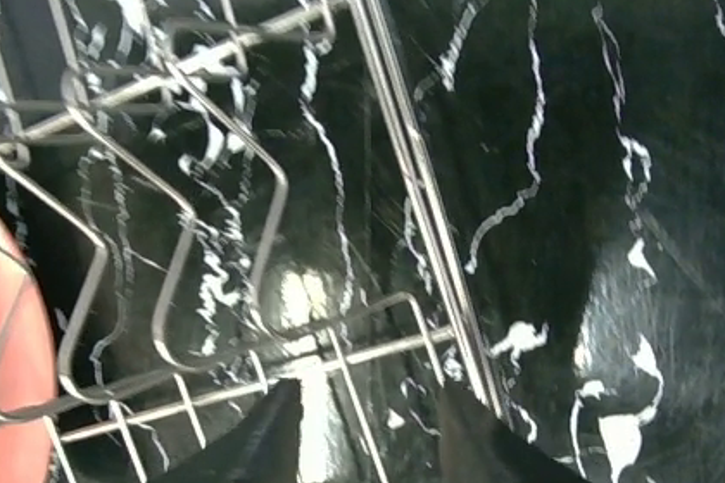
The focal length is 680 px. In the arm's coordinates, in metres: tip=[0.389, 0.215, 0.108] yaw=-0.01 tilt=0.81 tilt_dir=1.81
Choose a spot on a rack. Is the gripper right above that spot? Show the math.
Rack: pixel (9, 128)
Going straight down, the gripper lands at: (441, 338)
Offset right in the image ≈ -0.173 m
Offset up in the image ≈ 0.082 m
Image right, in the arm's axes = (cos(yaw), sin(yaw)) = (cos(-0.01), sin(-0.01)) = (1.000, -0.010)
Image up, in the arm's axes = (-sin(yaw), cos(yaw)) = (0.010, 1.000)
Move = offset right × image right + offset up × image up = -0.173 × (1.000, -0.010) + 0.082 × (0.010, 1.000) = (-0.172, 0.084) m
Target = tip + move = (0.389, 0.215) + (-0.172, 0.084) = (0.217, 0.299) m
Distance to move = √((-0.172)² + 0.084²) = 0.191 m
Lined up (within 0.02 m)? 0.191 ≥ 0.02, so no
